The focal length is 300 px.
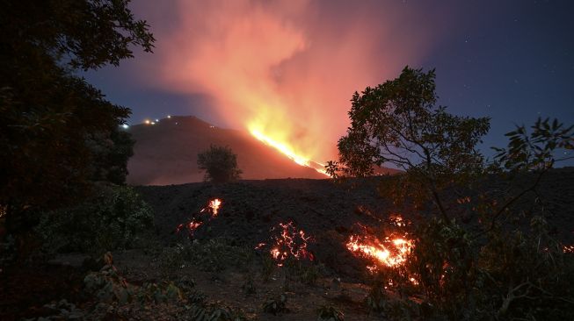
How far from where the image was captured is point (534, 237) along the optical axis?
7.86 m

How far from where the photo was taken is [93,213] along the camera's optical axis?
16312mm

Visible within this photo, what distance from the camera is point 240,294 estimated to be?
9828 millimetres

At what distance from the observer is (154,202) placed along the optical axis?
86.8 ft

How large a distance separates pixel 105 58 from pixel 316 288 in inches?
388

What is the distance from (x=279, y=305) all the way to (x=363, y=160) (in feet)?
19.3

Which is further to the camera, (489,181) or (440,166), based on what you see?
(489,181)

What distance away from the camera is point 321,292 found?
34.9 ft

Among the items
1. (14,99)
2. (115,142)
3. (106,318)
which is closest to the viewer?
(14,99)

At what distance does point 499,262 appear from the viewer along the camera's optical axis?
7750mm

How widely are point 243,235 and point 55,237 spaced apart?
9311mm

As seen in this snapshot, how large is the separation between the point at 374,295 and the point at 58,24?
10.0 meters

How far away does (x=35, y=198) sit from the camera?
661 cm

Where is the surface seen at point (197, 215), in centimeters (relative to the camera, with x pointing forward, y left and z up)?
(2022, 596, -365)

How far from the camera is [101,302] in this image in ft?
21.7

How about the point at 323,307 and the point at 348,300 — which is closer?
the point at 323,307

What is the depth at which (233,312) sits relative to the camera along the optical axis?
646 centimetres

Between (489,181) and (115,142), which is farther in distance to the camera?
(115,142)

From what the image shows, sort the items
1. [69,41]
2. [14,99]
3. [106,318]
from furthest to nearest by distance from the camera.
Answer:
1. [69,41]
2. [106,318]
3. [14,99]

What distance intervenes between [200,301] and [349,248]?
34.8 feet

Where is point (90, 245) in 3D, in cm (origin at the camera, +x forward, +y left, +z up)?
(1491, 965, -416)

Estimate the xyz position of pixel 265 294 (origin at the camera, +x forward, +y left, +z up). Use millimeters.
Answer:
(9875, 713, -4350)

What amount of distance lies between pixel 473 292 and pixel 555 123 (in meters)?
4.21
